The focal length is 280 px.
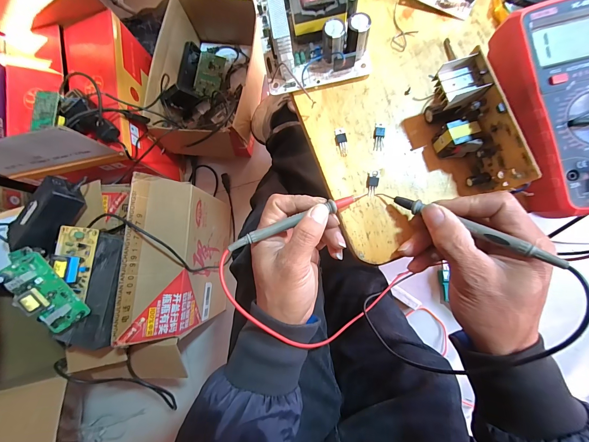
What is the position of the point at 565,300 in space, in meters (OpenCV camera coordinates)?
(0.743, 0.219, 0.758)

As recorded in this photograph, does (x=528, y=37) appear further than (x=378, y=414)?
No

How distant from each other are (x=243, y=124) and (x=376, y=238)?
573 millimetres

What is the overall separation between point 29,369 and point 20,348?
0.059 m

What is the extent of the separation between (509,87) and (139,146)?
731 millimetres

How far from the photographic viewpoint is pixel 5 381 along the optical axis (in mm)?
670

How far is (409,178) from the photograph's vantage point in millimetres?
278

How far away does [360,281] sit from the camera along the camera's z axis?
451 millimetres

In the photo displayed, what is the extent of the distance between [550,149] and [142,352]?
2.795 feet

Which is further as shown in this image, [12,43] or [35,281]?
[12,43]

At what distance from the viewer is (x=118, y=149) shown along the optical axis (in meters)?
0.634

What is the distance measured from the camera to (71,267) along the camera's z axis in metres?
0.465

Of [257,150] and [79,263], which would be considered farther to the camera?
[257,150]

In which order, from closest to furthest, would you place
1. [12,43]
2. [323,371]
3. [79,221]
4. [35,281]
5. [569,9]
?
1. [569,9]
2. [323,371]
3. [35,281]
4. [79,221]
5. [12,43]

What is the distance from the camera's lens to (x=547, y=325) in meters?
0.789

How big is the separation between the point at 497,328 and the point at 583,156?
0.525 ft

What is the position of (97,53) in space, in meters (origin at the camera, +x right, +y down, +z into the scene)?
(-0.476, -0.403, 0.667)

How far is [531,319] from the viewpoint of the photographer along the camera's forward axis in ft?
0.673

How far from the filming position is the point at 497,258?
0.691 feet

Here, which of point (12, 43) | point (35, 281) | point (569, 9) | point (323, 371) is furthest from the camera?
point (12, 43)

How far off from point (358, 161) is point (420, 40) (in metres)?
0.148

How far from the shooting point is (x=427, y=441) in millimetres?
354

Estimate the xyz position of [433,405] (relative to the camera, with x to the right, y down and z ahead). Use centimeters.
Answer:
(18.7, 24.8, 37.2)
